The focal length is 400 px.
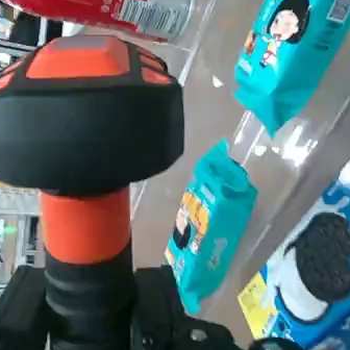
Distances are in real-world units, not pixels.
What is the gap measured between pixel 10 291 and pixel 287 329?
0.20 m

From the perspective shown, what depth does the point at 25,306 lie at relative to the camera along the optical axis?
11.4 cm

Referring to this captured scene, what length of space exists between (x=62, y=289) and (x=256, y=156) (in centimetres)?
35.7

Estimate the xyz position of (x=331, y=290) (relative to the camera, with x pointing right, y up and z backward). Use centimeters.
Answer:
(8.8, -6.5, -24.5)

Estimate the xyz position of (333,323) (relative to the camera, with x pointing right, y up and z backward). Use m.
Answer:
(0.089, -0.084, -0.245)

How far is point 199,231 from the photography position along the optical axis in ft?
0.96

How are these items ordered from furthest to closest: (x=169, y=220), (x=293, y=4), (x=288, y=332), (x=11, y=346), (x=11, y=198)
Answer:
(x=169, y=220) > (x=11, y=198) > (x=288, y=332) > (x=293, y=4) > (x=11, y=346)

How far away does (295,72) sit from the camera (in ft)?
0.78

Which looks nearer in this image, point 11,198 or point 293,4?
point 293,4

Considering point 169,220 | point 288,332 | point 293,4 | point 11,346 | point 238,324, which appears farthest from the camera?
point 169,220

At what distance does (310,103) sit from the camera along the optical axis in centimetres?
38.7

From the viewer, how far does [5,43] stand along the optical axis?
1409mm

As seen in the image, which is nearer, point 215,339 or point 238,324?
point 215,339

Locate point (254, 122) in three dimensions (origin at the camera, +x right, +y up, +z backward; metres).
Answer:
(0.085, 0.058, -0.453)

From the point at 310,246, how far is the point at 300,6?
141 mm

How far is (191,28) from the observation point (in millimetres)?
289

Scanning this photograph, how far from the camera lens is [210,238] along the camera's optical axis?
0.29m

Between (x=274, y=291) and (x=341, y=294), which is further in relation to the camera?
(x=274, y=291)

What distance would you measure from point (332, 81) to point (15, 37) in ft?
7.08

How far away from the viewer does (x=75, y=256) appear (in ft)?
0.35

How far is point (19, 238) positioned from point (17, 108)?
222.2 cm

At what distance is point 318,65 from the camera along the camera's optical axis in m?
0.24

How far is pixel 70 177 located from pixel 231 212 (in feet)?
0.69
